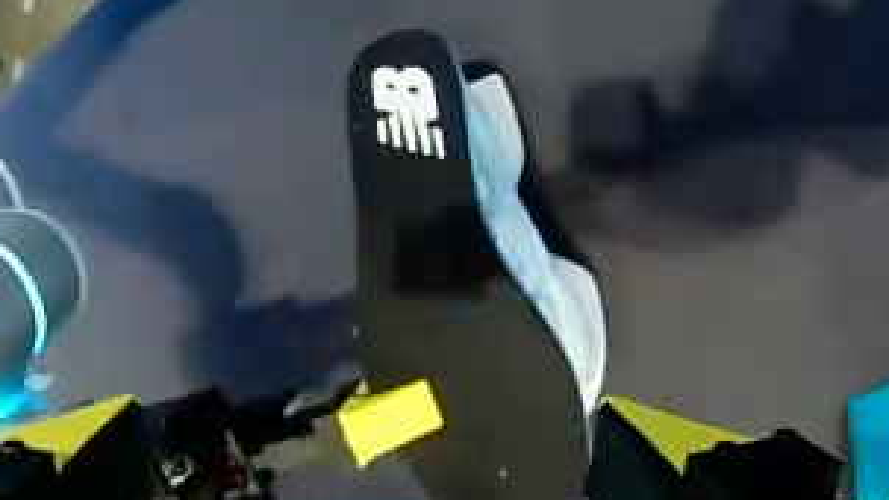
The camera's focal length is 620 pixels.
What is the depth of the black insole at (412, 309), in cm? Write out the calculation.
True size: about 6.9 cm
Edge pixels: (359, 329), (509, 274)
Apparent size = sqrt((509 - 359)^2 + (329 - 274)^2) = 160 px
Depth = focal length * true size / apparent size = 620 * 6.9 / 160 = 26.7 cm
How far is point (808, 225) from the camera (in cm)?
37.7
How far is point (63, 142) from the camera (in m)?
0.724
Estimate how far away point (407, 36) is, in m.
0.314
